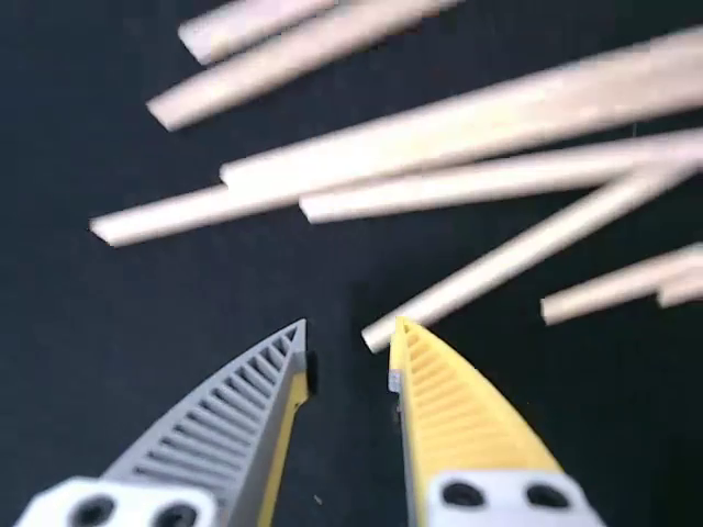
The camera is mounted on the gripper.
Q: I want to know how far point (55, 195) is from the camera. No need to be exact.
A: Approximately 16 cm
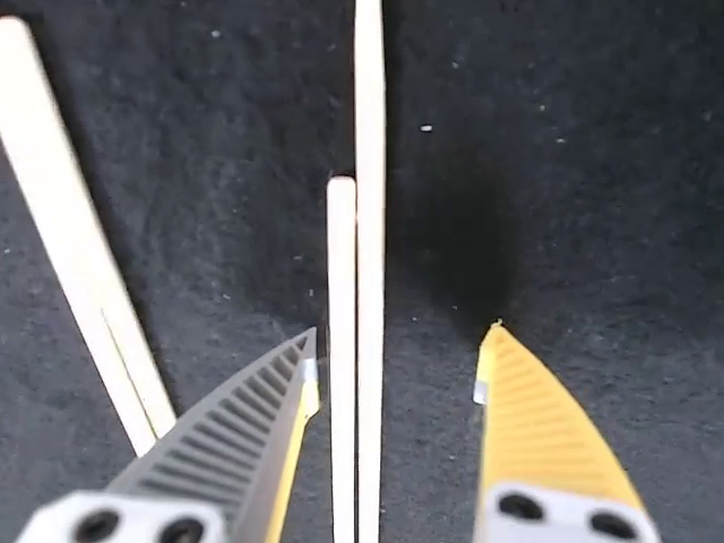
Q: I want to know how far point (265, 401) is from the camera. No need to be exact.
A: Approximately 10 cm
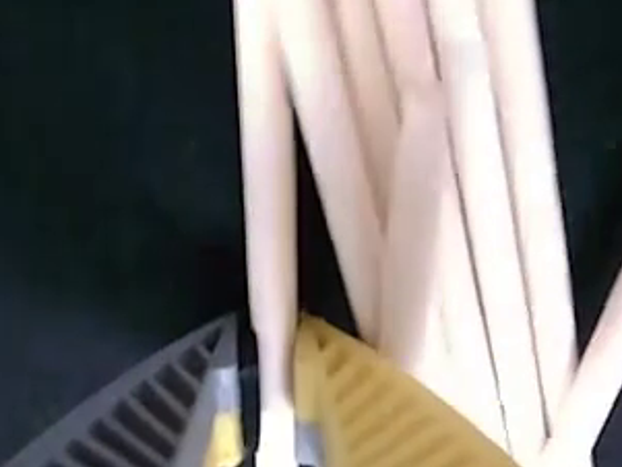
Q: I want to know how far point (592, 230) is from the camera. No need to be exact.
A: Approximately 13 cm
